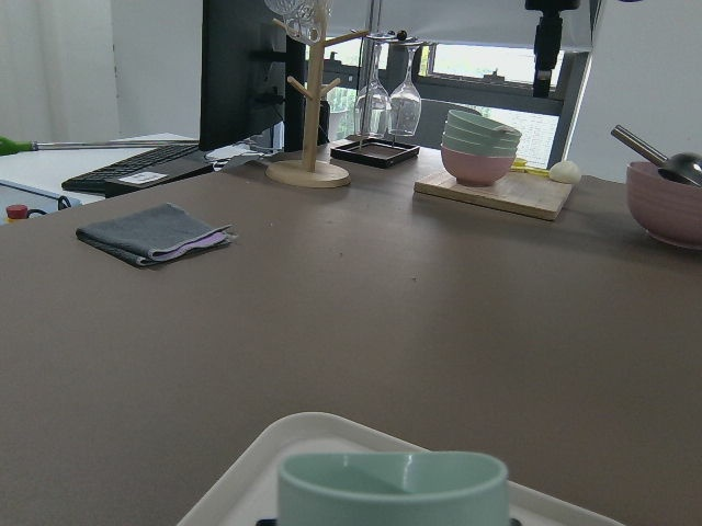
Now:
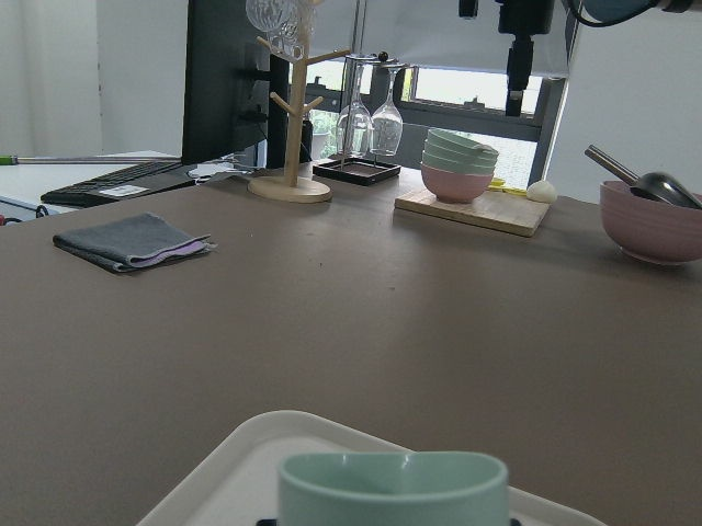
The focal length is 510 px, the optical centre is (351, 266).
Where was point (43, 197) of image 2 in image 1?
[64, 185]
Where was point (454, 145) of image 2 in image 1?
[475, 126]
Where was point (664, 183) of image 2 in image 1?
[693, 164]
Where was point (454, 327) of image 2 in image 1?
[477, 319]
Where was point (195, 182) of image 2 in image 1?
[213, 167]
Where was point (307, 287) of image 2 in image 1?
[328, 279]
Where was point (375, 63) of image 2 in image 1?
[393, 41]
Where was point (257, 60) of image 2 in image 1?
[272, 40]
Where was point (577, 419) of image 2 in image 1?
[604, 416]
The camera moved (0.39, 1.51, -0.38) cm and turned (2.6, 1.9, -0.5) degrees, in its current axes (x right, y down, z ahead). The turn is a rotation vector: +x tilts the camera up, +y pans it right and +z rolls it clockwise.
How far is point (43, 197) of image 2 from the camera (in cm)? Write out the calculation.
Same point in image 1: (64, 185)
Lens distortion: small
Corrected for the turn = (64, 185) rotated by (-2.6, -1.9, 0.5) degrees = (44, 205)
Parallax in y = 205 - 197 = 8 px, too small to triangulate
Depth by eye ≈ 101.9 cm
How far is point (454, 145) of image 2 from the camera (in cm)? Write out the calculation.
Same point in image 1: (475, 126)
Lens distortion: small
Corrected for the turn = (475, 126) rotated by (-2.6, -1.9, 0.5) degrees = (457, 153)
Parallax in y = 153 - 145 = 8 px, too small to triangulate
Depth by eye ≈ 86.1 cm
